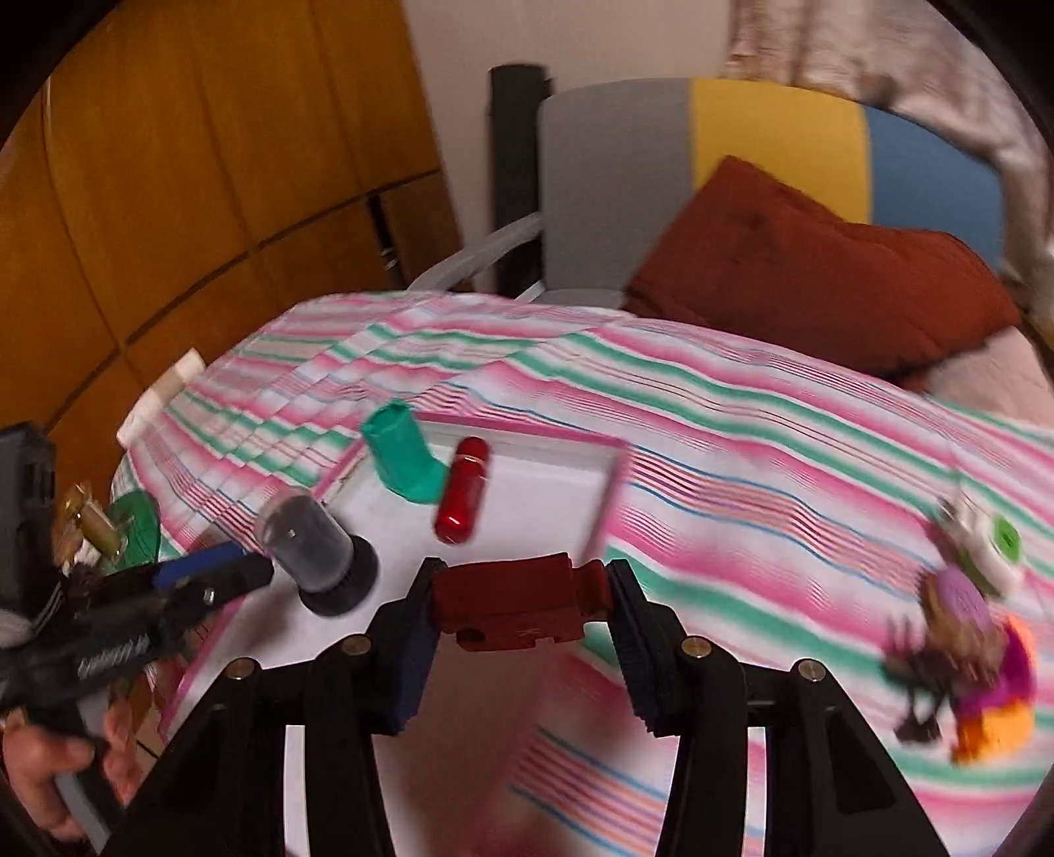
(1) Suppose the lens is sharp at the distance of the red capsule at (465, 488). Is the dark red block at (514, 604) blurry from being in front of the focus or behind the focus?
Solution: in front of the focus
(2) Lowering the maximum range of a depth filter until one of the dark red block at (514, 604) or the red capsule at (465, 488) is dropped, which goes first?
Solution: the red capsule
